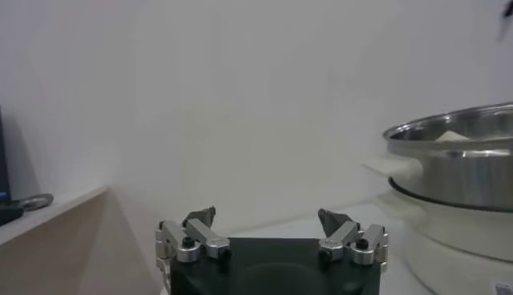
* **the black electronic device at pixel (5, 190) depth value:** 25.1 inches
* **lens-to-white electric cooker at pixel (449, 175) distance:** 11.4 inches
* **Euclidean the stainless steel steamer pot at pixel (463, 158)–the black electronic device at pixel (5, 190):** 36.0 inches
